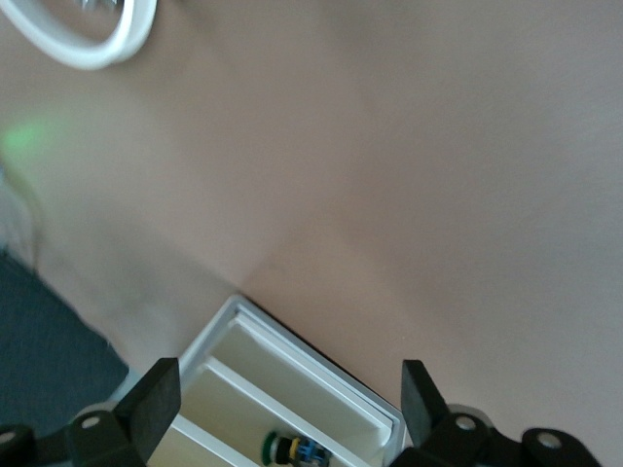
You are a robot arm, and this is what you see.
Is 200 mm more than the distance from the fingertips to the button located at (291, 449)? Nope
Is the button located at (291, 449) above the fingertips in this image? Nope
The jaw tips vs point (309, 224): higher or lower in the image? Lower
